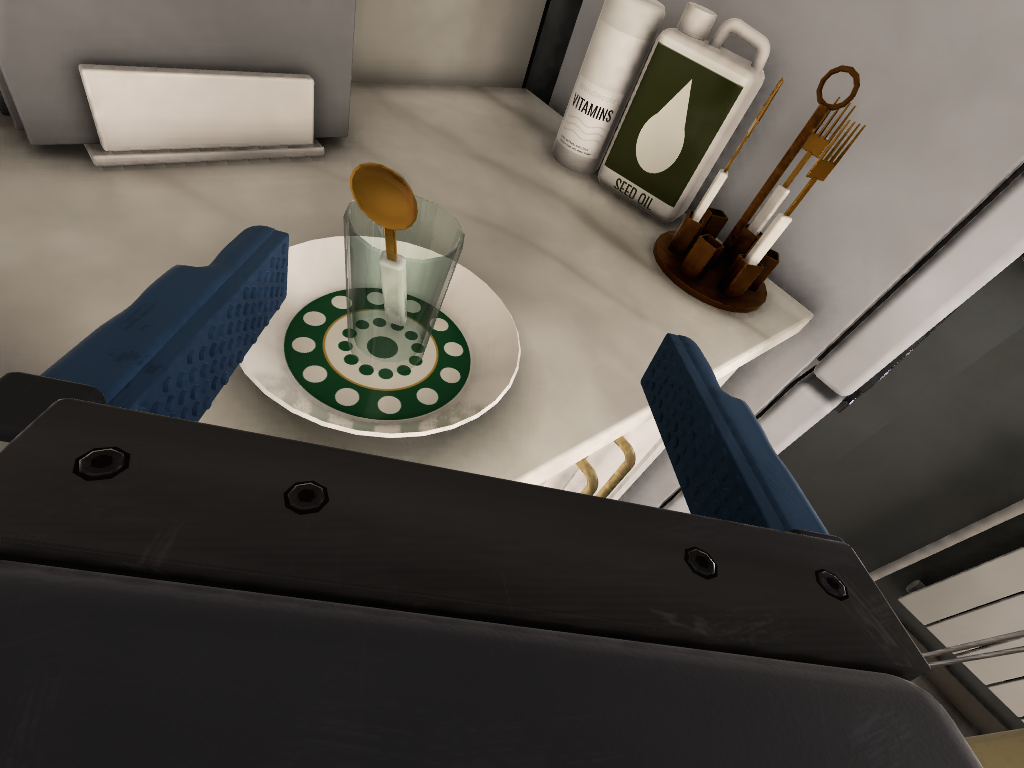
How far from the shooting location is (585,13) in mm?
774

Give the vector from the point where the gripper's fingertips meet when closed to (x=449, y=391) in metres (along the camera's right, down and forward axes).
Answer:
(-0.037, 0.026, 0.220)

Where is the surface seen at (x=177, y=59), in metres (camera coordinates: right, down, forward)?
(-0.278, -0.270, 0.423)

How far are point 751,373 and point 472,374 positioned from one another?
1.737 feet

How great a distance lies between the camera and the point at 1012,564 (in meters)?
1.097

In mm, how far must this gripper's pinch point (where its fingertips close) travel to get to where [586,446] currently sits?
258

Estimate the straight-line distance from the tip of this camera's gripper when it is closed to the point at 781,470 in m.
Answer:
0.088

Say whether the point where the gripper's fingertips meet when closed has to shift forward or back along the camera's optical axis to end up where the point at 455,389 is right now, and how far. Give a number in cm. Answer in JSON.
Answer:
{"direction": "forward", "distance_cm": 22.3}

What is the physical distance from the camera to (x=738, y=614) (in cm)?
6.2

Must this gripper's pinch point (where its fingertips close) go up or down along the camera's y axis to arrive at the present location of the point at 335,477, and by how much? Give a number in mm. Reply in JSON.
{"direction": "down", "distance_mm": 32}

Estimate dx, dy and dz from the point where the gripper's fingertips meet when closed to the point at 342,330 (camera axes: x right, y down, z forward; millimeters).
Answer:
(-118, -19, 228)

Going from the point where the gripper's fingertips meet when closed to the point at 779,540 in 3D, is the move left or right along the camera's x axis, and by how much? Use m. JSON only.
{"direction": "right", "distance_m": 0.048}

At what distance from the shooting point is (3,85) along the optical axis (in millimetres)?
389

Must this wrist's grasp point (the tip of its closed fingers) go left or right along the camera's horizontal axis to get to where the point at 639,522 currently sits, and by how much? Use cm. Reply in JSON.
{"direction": "right", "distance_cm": 2.6}

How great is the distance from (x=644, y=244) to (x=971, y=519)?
1.219 m

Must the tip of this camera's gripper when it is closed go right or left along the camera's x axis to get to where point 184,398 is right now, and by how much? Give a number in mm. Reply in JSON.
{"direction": "left", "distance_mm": 51}

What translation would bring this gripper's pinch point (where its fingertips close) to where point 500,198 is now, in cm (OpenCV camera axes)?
(-0.5, -19.7, 44.4)

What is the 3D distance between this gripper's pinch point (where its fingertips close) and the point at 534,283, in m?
0.363

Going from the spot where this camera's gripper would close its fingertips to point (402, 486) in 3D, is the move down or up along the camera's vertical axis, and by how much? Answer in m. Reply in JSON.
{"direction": "down", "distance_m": 0.033}

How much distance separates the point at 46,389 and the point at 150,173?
486mm
